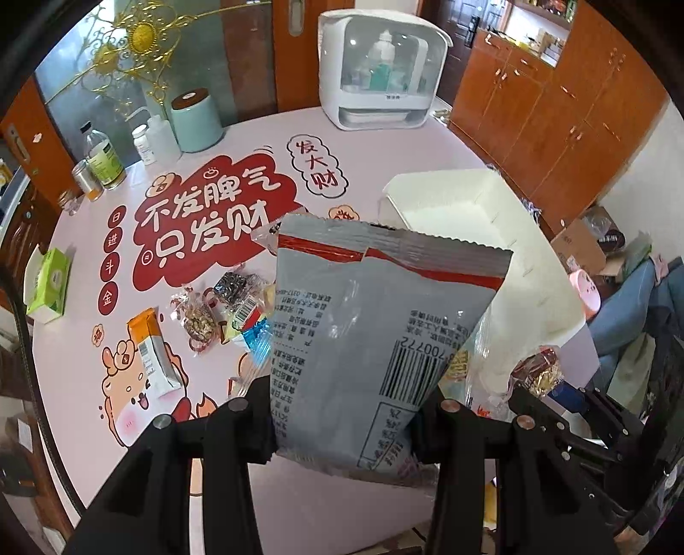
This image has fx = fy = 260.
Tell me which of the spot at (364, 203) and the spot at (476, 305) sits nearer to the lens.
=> The spot at (476, 305).
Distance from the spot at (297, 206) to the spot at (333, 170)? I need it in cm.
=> 11.6 centimetres.
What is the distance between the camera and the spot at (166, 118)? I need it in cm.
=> 39.3 centimetres.
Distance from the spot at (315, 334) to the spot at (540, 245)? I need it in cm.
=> 43.0 centimetres.
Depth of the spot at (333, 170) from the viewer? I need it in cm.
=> 46.3 centimetres.
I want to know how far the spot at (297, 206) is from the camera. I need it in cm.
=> 41.7 centimetres.
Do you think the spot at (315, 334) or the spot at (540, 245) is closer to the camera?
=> The spot at (315, 334).
